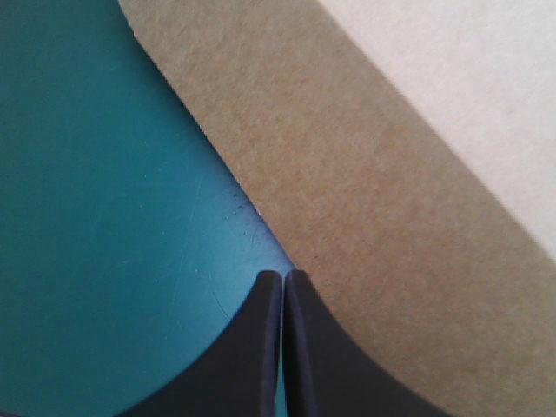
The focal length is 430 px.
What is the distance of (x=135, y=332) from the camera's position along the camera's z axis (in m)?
0.24

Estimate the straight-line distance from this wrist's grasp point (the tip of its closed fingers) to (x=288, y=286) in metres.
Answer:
0.02

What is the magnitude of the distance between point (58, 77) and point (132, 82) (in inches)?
2.13

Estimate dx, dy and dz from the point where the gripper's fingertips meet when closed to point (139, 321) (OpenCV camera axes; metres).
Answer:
(-0.080, 0.044, 0.124)

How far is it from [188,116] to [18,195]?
0.391ft

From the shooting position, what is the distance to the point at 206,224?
0.26 metres

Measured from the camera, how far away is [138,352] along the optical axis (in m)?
0.24

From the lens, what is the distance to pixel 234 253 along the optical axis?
0.25 metres

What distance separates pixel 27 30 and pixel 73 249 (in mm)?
172

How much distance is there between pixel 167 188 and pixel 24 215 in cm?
9.2

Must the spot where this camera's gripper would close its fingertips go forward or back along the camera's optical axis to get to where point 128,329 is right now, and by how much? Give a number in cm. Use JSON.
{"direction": "forward", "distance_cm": 12.3}

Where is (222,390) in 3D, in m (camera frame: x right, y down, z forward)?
(-0.008, 0.031, 0.066)

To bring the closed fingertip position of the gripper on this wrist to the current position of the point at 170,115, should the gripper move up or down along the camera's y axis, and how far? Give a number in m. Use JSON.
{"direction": "up", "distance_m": 0.080}

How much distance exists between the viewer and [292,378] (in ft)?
0.29

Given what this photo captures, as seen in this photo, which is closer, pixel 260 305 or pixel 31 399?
pixel 260 305

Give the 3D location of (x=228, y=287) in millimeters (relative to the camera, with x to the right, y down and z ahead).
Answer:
(-28, 57, 247)

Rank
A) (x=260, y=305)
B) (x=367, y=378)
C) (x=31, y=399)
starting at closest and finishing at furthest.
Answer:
(x=367, y=378)
(x=260, y=305)
(x=31, y=399)

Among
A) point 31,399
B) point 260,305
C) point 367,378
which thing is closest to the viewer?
point 367,378

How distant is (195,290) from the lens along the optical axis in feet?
0.82

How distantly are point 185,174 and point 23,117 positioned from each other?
0.12 meters

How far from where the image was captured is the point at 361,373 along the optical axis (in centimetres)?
7.2

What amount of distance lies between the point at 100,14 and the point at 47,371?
0.788 feet

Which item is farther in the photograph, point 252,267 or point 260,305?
point 252,267

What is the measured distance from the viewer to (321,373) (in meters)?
0.07

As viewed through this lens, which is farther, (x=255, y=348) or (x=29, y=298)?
(x=29, y=298)

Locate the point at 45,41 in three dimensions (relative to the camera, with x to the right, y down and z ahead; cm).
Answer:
(-16.7, -10.6, 31.2)

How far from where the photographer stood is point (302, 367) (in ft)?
0.24
